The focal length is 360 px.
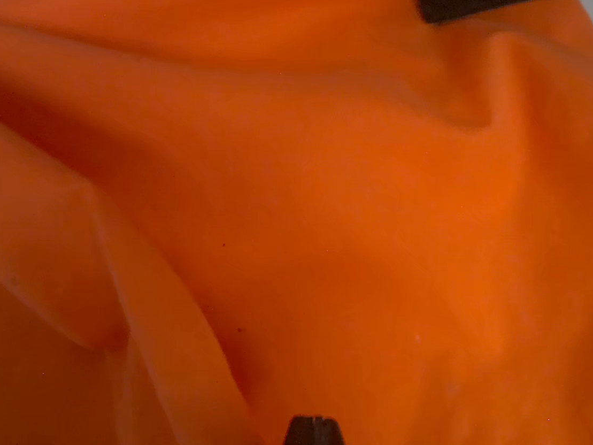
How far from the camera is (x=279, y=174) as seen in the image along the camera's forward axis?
13.2cm

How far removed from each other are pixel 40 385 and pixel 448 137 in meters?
0.169

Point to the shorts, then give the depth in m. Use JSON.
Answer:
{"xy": [353, 227], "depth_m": 0.131}

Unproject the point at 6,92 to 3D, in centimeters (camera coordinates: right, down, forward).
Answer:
(-10.8, -4.5, 14.0)

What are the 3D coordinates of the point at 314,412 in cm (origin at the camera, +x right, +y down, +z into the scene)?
(0.6, 6.0, 11.8)

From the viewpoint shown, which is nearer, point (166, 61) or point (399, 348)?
point (399, 348)

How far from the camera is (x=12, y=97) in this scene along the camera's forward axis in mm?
140

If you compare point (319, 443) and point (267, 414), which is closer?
point (319, 443)

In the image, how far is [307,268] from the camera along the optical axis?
13.1 cm

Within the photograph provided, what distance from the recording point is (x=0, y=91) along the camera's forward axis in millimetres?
140

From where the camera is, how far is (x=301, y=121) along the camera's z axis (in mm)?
133

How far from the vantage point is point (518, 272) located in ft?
0.424

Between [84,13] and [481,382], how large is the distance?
0.659 ft

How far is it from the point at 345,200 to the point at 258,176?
33 mm

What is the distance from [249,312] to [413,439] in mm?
68

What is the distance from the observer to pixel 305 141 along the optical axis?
0.132 metres

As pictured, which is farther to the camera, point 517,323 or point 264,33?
point 264,33

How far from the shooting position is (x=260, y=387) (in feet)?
0.400
